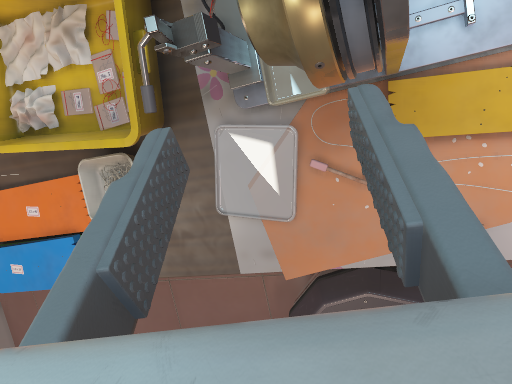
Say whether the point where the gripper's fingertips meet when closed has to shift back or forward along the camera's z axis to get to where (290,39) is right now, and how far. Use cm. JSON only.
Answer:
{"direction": "forward", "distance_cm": 4.1}

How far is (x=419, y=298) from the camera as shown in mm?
854

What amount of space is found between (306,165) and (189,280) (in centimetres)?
112.8

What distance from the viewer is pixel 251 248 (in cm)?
40.1

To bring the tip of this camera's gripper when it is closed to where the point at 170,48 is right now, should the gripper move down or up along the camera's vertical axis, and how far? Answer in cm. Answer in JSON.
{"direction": "up", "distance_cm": 6.9}

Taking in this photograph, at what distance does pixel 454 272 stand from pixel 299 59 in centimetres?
16.1

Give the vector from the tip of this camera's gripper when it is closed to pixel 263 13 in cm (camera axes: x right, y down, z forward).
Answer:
(0.1, -6.6, 4.1)

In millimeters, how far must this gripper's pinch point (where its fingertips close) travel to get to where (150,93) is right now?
123

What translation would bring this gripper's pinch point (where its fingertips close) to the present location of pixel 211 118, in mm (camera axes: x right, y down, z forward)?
(-51, -53, 241)

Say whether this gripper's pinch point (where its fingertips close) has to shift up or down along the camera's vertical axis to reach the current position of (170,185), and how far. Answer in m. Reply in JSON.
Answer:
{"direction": "down", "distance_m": 0.025}

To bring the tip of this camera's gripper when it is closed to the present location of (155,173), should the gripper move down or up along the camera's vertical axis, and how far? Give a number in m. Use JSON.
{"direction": "down", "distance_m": 0.021}

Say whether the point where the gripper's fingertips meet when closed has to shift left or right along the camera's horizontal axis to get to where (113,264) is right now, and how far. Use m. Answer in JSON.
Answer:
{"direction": "left", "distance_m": 0.037}

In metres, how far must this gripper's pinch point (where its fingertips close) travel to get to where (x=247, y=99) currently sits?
0.225

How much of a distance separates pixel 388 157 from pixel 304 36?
0.346ft

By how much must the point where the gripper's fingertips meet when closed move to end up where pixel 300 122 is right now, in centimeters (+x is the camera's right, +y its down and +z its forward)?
(4.2, -4.2, 20.8)

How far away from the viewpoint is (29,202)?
0.491 m

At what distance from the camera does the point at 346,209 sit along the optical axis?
35.4 centimetres

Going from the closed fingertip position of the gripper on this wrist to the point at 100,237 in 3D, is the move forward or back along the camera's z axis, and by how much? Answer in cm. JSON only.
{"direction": "back", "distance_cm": 5.2}

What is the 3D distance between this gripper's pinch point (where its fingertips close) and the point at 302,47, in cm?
5.9

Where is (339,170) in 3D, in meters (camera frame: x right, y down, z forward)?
(0.082, -0.021, 0.348)
